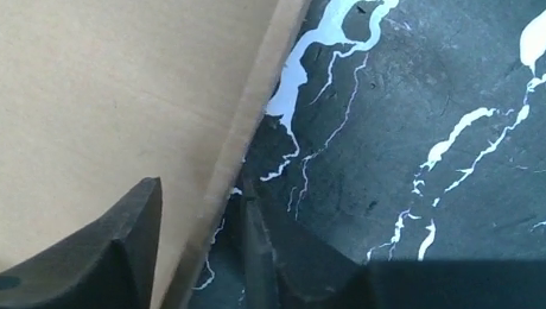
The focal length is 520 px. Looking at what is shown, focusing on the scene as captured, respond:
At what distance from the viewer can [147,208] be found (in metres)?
0.116

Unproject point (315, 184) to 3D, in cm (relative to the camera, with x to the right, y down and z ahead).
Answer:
(1.4, 1.0, 17.6)

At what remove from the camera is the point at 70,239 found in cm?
9.5

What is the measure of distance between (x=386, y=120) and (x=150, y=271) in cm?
9.0

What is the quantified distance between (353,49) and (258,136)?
4.2cm

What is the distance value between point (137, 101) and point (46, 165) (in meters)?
0.043

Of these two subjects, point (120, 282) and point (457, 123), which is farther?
point (457, 123)

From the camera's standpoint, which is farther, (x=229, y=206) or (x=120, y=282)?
(x=229, y=206)

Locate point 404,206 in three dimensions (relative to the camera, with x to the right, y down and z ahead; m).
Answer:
(0.042, 0.017, 0.174)

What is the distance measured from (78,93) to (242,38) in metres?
0.061

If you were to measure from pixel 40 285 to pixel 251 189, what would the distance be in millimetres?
68

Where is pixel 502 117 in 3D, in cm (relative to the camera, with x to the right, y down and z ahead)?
(7.1, -1.2, 16.6)

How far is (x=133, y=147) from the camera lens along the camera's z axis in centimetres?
17.7

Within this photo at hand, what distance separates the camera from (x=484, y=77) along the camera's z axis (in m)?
0.164

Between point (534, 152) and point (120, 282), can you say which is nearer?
point (120, 282)

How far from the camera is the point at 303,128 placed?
0.565 feet

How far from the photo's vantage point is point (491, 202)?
17.2 centimetres

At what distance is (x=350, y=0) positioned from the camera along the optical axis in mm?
163

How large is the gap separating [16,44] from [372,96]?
0.124 meters

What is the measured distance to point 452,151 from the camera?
0.169 metres

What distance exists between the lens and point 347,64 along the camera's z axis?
16.7 cm
